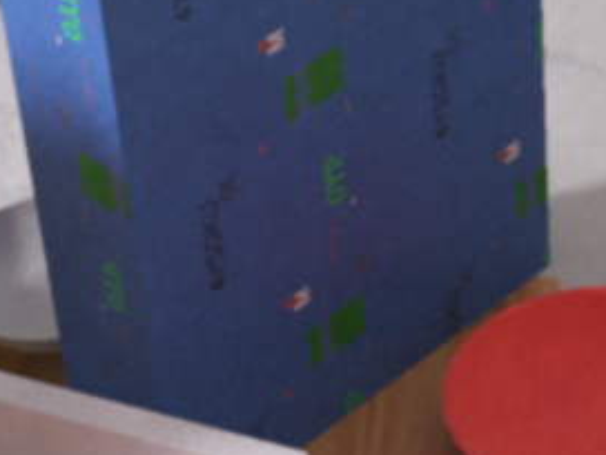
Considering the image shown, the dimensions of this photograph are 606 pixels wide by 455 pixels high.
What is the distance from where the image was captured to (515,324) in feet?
3.247

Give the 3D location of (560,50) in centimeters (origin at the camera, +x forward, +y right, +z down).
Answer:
(116.1, 11.0, -7.6)

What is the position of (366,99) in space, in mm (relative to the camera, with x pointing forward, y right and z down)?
(920, 21, -43)

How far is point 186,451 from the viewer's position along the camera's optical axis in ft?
2.872

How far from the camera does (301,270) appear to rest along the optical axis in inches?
36.78

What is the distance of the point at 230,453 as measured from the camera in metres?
0.873

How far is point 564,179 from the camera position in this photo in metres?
1.091

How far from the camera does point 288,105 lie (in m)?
0.891

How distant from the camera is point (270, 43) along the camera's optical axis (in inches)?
34.32

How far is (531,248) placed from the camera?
1033 mm

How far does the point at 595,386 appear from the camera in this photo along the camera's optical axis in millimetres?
987
